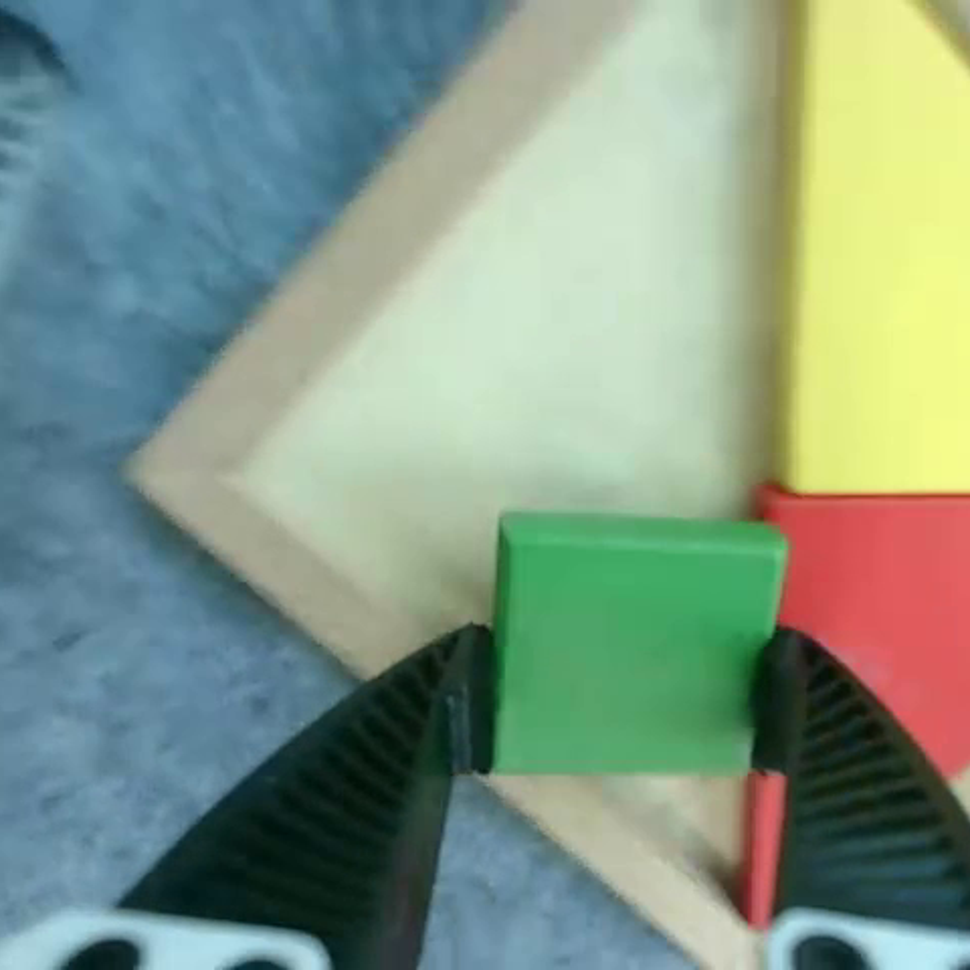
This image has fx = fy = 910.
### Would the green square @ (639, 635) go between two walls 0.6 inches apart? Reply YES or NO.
NO.

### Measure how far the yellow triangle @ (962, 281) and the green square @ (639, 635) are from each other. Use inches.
2.3 inches.

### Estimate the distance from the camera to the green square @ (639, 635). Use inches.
4.4 inches.

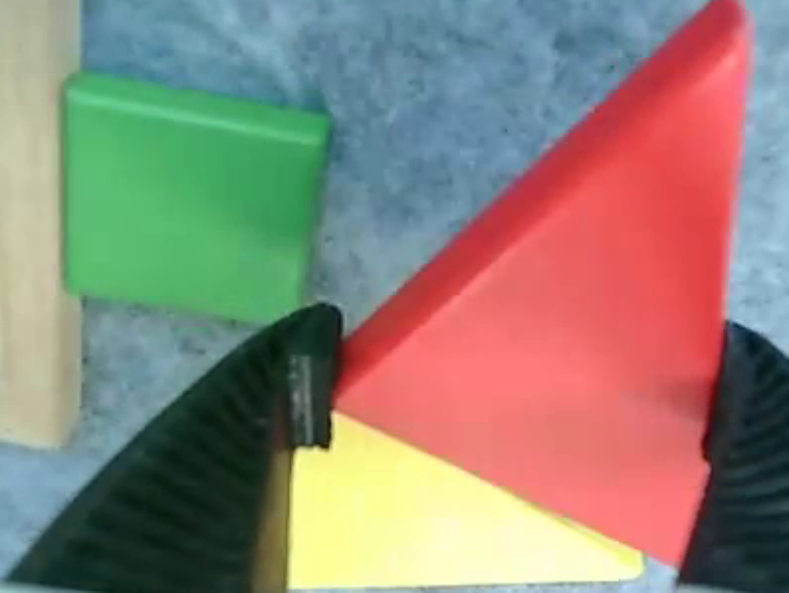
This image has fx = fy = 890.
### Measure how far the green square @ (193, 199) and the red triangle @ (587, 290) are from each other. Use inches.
2.3 inches.

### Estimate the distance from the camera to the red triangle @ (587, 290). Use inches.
4.1 inches.

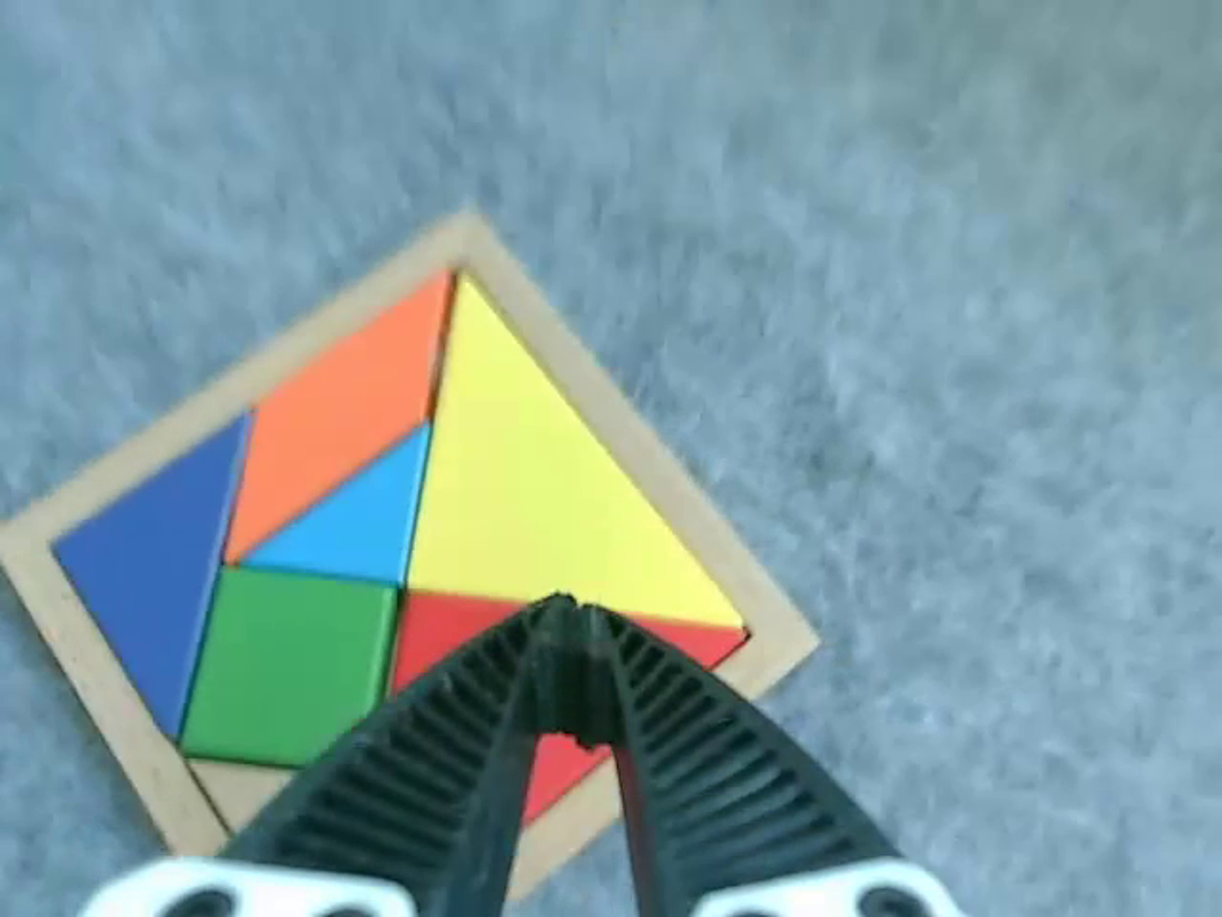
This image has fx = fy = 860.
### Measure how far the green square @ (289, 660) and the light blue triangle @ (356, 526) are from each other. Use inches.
1.1 inches.

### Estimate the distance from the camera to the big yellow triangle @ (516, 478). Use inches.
6.9 inches.

